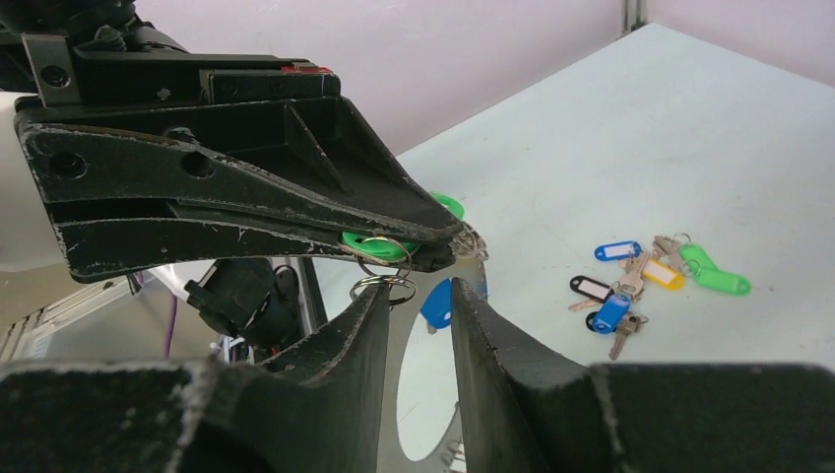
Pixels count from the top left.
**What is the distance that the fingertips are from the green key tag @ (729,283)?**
403 millimeters

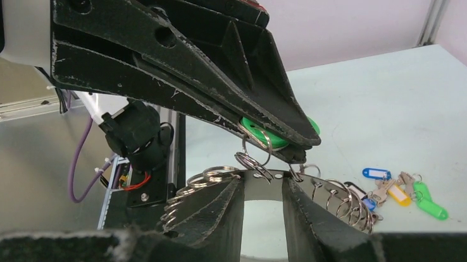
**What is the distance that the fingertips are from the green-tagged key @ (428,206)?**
392 millimeters

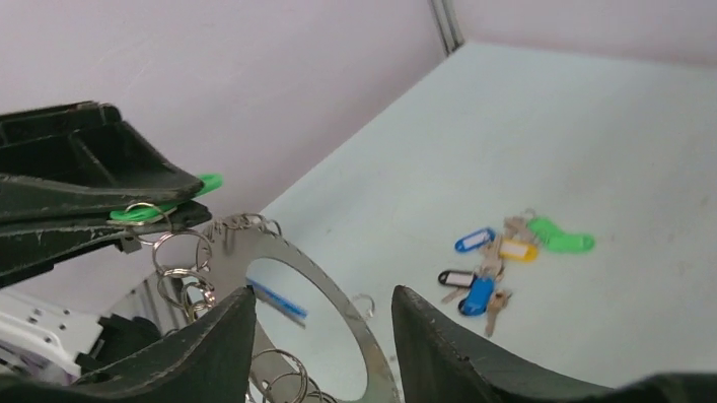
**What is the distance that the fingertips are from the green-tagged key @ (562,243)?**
405 millimeters

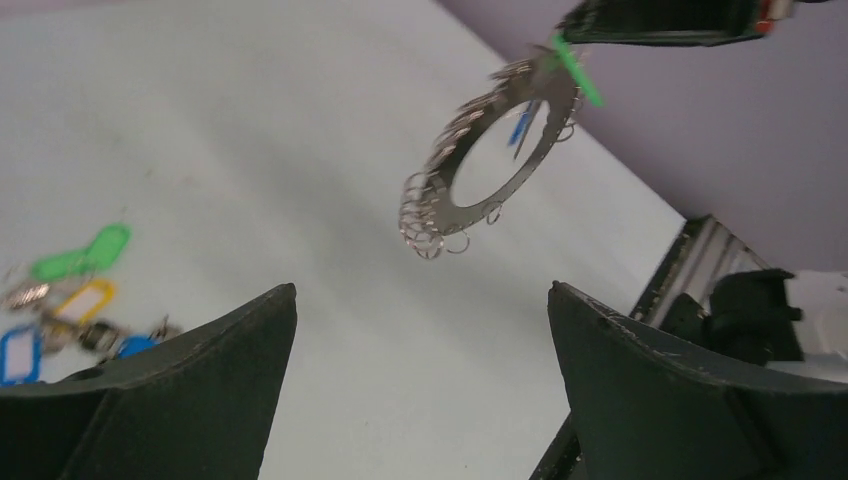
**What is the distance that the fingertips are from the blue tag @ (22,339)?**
337 millimeters

